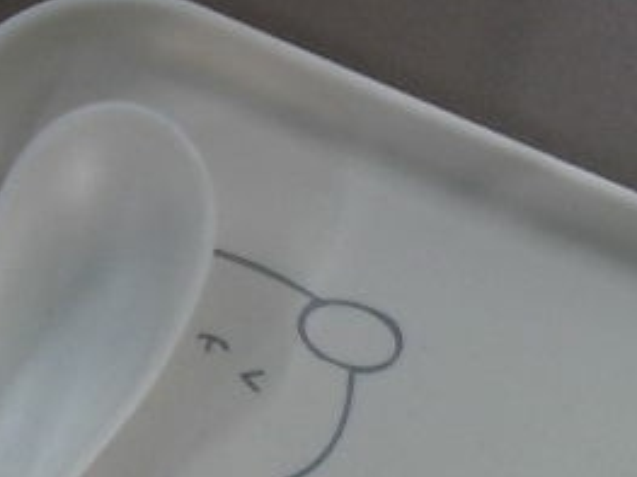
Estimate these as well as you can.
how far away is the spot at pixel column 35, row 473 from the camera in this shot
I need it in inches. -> From where the picture was taken, the spot at pixel column 35, row 473 is about 7.3 in away.
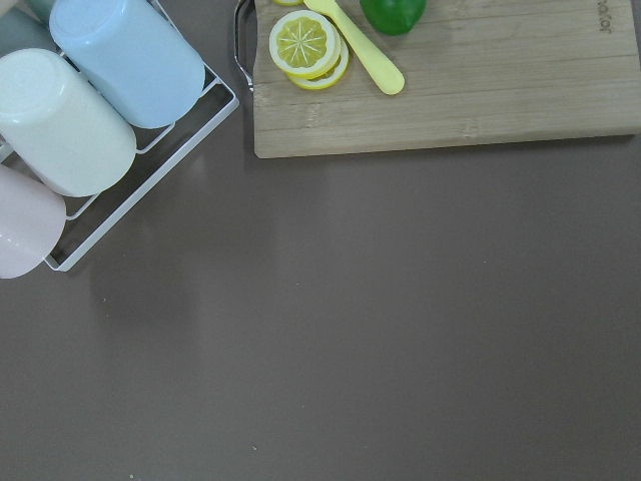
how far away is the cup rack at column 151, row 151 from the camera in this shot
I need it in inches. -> From where the picture was taken, the cup rack at column 151, row 151 is about 17.1 in away.
